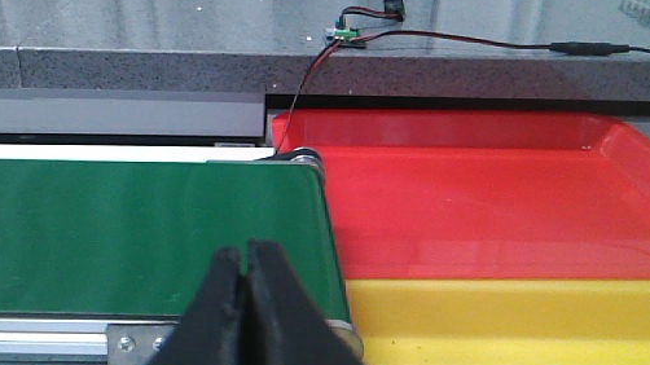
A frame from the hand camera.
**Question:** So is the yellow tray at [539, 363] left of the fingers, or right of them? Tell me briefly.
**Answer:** Right for the yellow tray at [539, 363].

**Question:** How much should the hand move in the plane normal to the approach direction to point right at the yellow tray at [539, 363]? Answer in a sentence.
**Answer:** Shift 16.0 centimetres right and 17.8 centimetres down.

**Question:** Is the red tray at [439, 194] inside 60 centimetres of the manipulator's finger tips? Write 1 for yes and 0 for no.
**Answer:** 1

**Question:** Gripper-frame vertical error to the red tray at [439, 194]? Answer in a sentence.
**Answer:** You'd move 17.1 centimetres down.

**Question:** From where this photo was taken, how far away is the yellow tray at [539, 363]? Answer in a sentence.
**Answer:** It's roughly 35.3 centimetres from the lens.

